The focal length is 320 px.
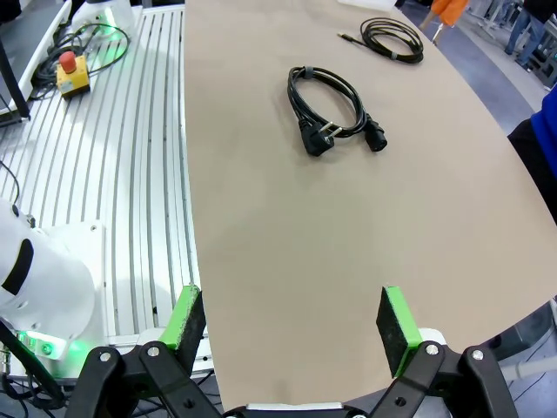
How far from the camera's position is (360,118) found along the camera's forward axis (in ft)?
1.348

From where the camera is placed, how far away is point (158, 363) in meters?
0.086

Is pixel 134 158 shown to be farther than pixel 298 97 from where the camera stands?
Yes

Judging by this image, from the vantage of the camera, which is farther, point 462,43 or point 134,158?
point 462,43

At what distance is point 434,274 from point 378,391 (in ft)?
0.488

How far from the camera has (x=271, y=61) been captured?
48.4cm

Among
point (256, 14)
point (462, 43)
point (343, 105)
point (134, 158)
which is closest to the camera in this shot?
point (343, 105)

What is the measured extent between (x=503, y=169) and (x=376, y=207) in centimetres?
30.0

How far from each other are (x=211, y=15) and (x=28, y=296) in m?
0.604

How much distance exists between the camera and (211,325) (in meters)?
0.277

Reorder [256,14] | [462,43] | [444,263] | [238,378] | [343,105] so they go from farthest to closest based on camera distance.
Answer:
[462,43] → [256,14] → [343,105] → [444,263] → [238,378]

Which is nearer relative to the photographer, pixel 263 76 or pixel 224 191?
pixel 224 191

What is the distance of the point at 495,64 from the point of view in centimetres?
291.0

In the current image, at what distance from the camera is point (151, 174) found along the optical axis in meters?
0.518

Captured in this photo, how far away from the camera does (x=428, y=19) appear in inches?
98.27

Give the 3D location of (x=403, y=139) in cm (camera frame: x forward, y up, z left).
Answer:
(43.6, 11.6, -18.4)

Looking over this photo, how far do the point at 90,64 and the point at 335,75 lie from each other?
651 mm

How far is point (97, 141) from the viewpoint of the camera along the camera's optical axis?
0.539 metres

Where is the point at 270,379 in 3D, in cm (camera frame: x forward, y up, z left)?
(26.0, -14.6, 0.8)

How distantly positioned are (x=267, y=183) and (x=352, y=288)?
15.1 centimetres

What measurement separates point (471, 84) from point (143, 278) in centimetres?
317.4

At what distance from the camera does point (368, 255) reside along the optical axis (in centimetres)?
33.5

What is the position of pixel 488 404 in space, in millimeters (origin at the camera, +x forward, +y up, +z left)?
(65, -54, -61)
